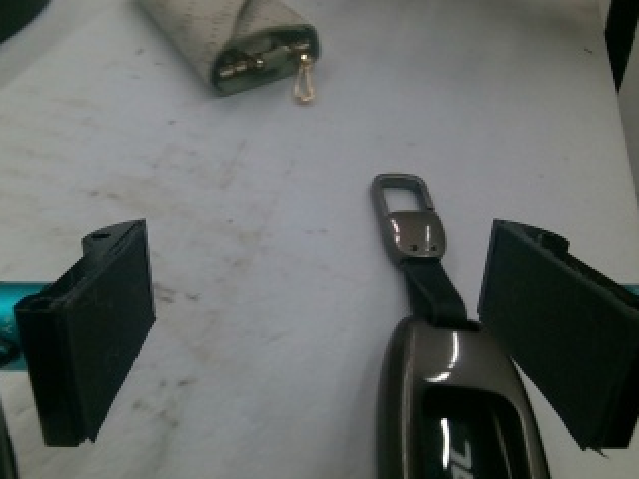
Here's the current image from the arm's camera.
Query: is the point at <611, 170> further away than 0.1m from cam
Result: yes
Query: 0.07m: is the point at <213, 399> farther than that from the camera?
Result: yes
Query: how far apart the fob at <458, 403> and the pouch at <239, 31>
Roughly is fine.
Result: 0.17m
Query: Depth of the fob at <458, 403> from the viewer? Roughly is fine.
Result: 0.12m
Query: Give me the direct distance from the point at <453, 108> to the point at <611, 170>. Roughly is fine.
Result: 0.07m
